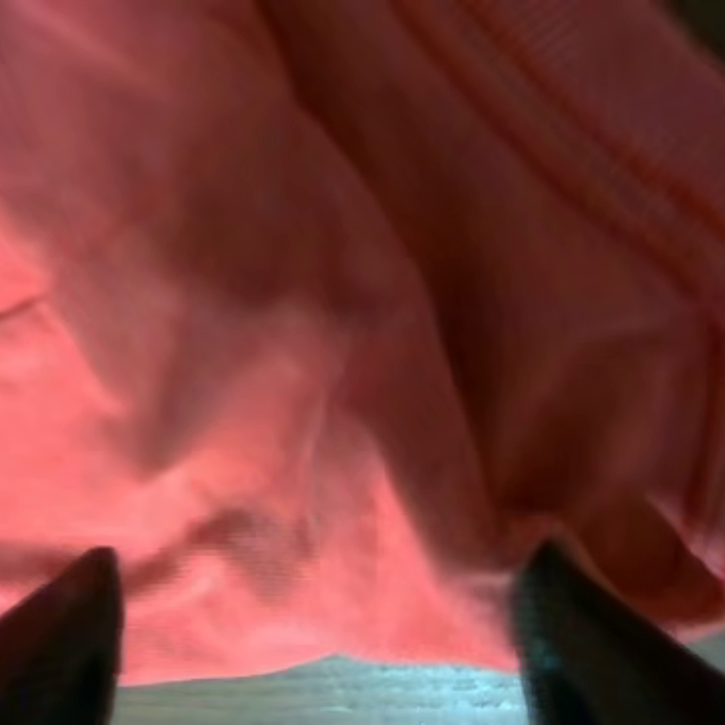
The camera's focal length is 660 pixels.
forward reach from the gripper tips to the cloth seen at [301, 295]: 2 centimeters
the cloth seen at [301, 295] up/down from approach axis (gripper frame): 4 centimeters up
